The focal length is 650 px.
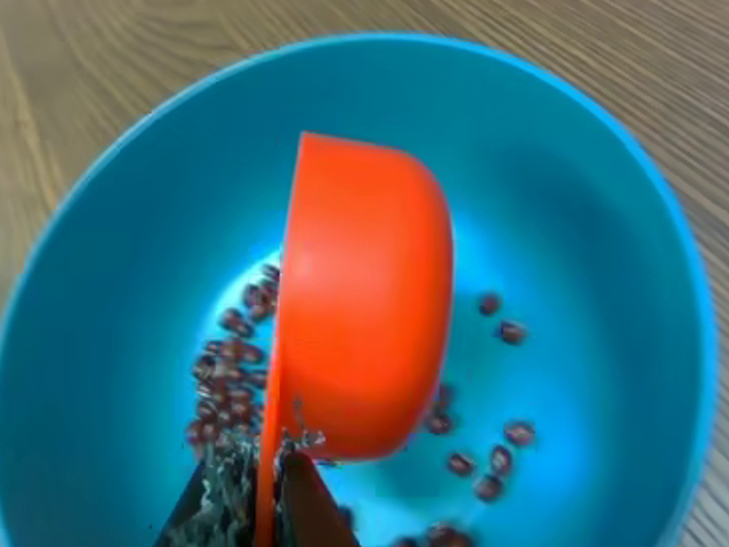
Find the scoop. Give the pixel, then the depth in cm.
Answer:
(370, 290), 10.5 cm

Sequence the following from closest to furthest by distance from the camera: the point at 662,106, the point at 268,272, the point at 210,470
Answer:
the point at 210,470, the point at 268,272, the point at 662,106

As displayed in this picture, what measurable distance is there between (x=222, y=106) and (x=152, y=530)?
0.418 ft

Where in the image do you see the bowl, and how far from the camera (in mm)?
[580, 270], 177 mm

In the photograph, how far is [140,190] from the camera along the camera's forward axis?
200 mm

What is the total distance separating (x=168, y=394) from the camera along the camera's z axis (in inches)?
8.25

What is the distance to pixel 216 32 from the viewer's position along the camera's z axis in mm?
359

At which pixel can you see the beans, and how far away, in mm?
[230, 386], 208 mm

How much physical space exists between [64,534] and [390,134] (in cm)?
14.4

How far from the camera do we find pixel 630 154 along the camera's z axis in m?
0.140

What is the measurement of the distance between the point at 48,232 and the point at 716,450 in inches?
8.24

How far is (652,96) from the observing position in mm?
272

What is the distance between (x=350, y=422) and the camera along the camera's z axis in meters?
0.109

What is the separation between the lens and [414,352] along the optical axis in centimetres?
10.9

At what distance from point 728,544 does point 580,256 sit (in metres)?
0.095

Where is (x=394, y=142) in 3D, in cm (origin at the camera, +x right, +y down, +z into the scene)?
(0.9, -4.1, 20.4)

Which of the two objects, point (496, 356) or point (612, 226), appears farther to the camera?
point (496, 356)

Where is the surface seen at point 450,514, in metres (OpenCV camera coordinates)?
(0.022, 0.064, 0.181)

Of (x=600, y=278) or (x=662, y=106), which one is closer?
(x=600, y=278)

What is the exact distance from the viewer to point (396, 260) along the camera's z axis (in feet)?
0.352
